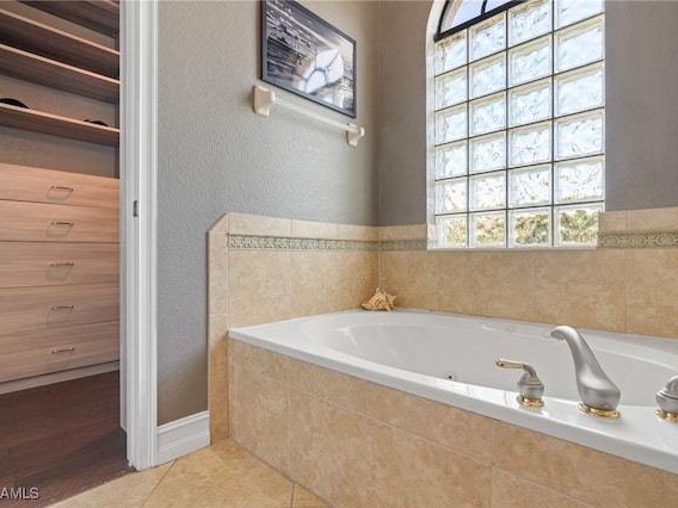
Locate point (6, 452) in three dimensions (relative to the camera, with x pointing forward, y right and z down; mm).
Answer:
(1412, -1344, 804)

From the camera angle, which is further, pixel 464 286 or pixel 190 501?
pixel 464 286

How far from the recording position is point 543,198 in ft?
5.84

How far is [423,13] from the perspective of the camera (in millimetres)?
2101

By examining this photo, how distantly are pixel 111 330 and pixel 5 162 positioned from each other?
4.11 ft

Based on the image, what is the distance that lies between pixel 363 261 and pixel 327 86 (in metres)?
1.06

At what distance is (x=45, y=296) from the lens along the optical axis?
2151 mm

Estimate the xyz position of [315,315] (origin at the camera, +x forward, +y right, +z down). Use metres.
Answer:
(1.91, -0.13, 0.34)

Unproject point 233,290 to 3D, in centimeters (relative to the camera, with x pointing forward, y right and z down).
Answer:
(157, -47, 16)

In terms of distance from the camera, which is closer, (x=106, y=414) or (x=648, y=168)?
(x=648, y=168)

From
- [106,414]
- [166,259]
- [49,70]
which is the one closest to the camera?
[166,259]

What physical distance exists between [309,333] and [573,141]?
1.56 metres

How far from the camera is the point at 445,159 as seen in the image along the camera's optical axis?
2166 mm

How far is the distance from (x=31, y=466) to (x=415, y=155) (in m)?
2.32

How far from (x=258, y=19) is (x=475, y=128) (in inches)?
51.1

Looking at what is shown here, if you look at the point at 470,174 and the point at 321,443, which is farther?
the point at 470,174

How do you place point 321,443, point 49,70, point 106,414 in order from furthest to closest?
point 49,70 → point 106,414 → point 321,443

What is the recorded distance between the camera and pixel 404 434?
93 centimetres

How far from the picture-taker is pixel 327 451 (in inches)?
44.2

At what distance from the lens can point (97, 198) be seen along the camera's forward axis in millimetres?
2364

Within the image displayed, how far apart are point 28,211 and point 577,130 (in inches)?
120

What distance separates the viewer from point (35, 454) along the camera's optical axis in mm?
1399

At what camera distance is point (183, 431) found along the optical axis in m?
1.42
